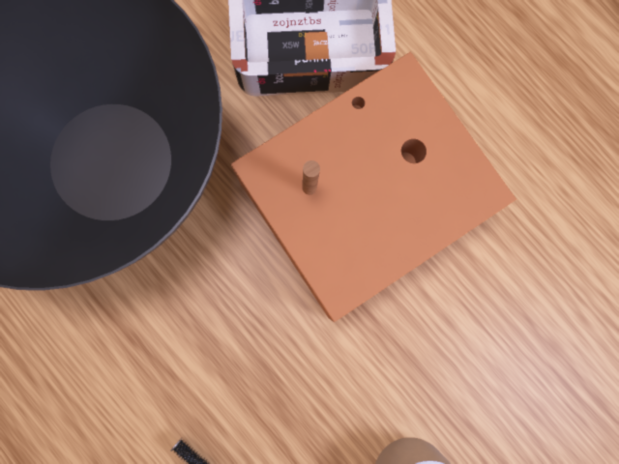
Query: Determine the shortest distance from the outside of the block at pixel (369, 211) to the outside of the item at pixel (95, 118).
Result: ~0.01 m.
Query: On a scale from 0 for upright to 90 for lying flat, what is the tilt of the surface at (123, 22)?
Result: ~27 degrees.
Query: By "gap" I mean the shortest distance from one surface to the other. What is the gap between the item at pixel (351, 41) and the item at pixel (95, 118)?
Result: ~0.03 m.
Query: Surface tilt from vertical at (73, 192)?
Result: ~90 degrees.
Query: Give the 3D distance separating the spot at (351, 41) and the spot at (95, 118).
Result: ~0.17 m.
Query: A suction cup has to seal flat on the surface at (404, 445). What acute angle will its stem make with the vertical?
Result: ~89 degrees.
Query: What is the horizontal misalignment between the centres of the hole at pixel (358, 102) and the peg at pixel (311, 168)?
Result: ~0.06 m.
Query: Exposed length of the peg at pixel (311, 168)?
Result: ~0.04 m.
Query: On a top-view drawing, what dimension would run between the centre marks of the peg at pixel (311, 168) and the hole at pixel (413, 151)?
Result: ~0.06 m.
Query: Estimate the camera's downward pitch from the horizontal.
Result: ~82 degrees.
